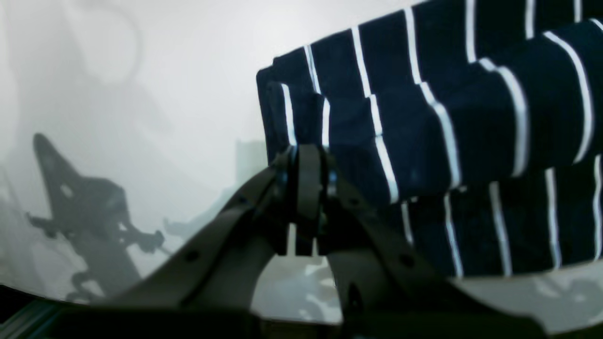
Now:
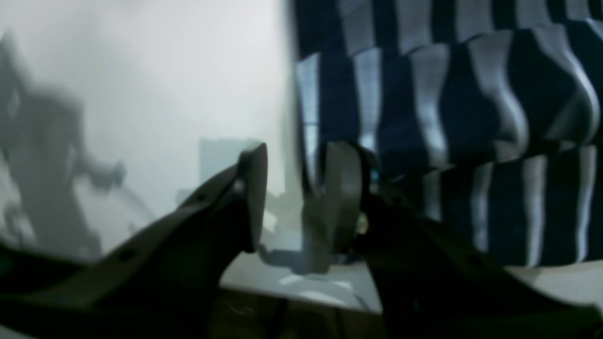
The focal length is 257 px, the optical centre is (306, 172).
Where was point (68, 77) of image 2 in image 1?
[107, 171]
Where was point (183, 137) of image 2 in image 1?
[202, 204]
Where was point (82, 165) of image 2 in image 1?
[131, 237]
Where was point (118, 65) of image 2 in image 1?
[142, 157]
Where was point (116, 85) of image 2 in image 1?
[143, 172]
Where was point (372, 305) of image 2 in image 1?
hidden
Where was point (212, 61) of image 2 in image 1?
[213, 145]
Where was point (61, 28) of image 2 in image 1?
[94, 134]
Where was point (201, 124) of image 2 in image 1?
[214, 193]
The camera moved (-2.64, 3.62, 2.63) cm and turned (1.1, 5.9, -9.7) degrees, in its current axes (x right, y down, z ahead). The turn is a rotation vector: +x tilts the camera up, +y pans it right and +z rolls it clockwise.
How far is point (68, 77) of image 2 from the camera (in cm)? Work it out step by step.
Match in image 1: (107, 171)
Lens distortion: small
Without the rotation = (107, 171) rotated by (-1.1, -5.9, 9.7) degrees = (64, 137)
Shift in y = 137 - 77 = 60 px
Pixels from centre = 137 - 172 = -35 px
Depth = (focal length × move down - pixels from centre × move ahead) / shift = (257 × 3.62 - (-35) × 2.63) / 60 = (930.34 - (-92.05)) / 60 = 1022.39 / 60 = 17.0 cm
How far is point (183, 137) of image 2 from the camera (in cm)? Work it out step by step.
Match in image 1: (202, 204)
Lens distortion: small
Without the rotation = (202, 204) rotated by (-1.1, -5.9, 9.7) degrees = (165, 189)
Shift in y = 189 - 137 = 52 px
Pixels from centre = 189 - 172 = 17 px
Depth = (focal length × move down - pixels from centre × move ahead) / shift = (257 × 3.62 - 17 × 2.63) / 52 = (930.34 - 44.71) / 52 = 885.63 / 52 = 17.0 cm
